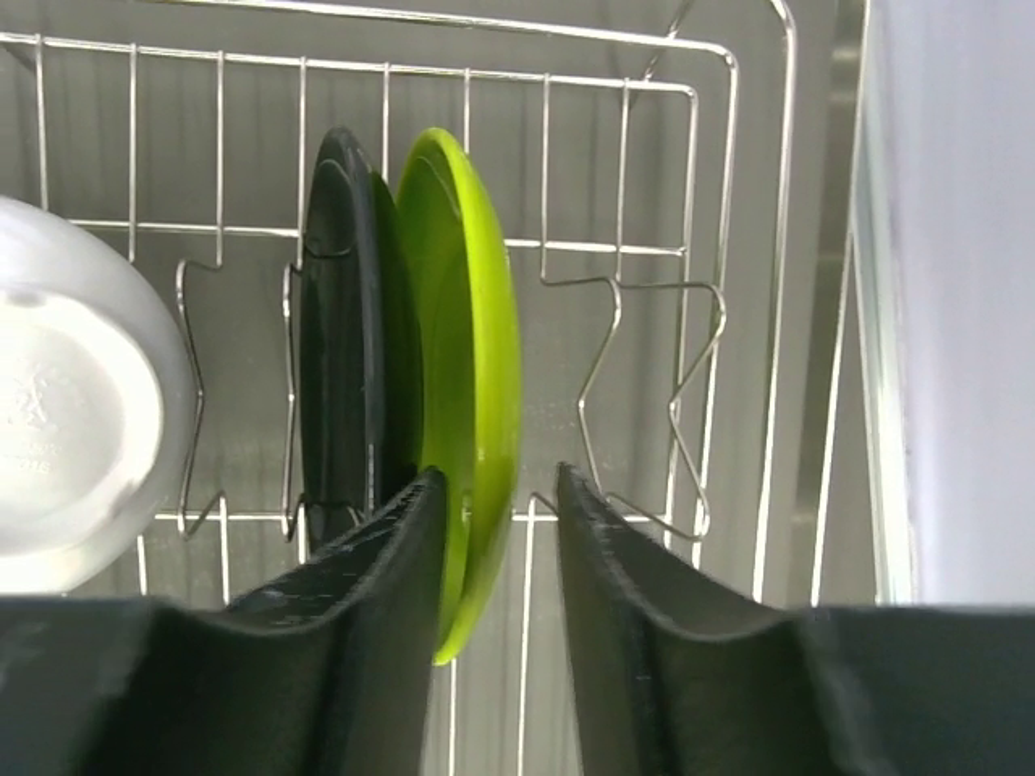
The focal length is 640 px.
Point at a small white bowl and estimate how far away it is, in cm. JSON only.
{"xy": [99, 392], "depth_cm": 14.1}
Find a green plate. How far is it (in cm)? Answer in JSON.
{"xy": [450, 235], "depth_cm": 16.8}
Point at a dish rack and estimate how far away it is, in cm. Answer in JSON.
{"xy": [670, 173], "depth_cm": 26.7}
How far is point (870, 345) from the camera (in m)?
0.294
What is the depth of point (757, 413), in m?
0.285
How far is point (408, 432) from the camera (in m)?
0.131
